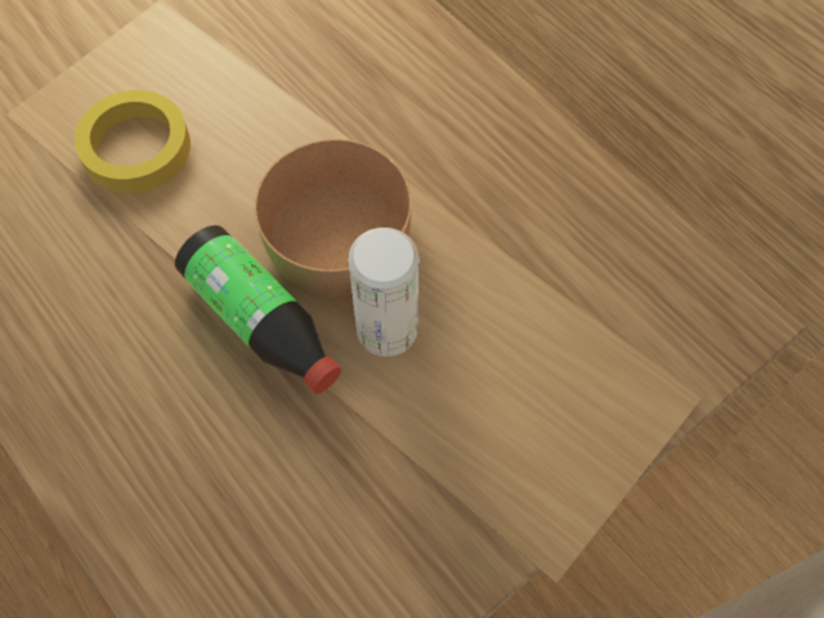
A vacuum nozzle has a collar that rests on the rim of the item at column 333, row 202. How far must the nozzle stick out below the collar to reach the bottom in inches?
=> approximately 2 inches
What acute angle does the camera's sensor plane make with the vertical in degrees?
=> approximately 63 degrees
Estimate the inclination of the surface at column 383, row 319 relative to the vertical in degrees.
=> approximately 0 degrees
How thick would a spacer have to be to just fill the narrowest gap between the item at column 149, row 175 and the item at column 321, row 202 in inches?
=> approximately 4 inches
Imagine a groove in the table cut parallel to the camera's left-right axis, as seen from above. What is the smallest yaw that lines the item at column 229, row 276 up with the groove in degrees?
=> approximately 47 degrees
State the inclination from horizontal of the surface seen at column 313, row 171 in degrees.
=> approximately 83 degrees
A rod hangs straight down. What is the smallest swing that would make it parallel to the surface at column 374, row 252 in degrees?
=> approximately 90 degrees
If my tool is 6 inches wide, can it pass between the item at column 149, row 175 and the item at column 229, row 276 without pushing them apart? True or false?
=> false
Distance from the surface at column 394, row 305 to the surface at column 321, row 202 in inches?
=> approximately 8 inches
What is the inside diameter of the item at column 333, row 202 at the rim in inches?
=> approximately 5 inches
